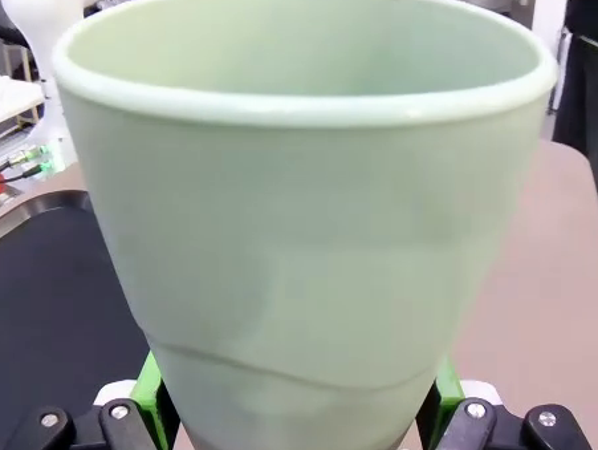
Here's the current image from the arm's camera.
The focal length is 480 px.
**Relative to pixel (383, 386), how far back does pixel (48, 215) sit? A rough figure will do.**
The depth offset of pixel (48, 215) relative to pixel (383, 386) is 353 millimetres.

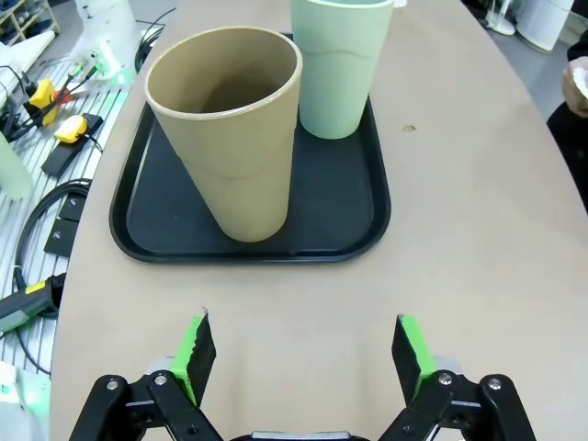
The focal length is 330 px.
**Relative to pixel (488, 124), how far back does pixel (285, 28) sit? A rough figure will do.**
The depth offset of pixel (285, 28) relative to pixel (488, 124) is 89 millimetres.

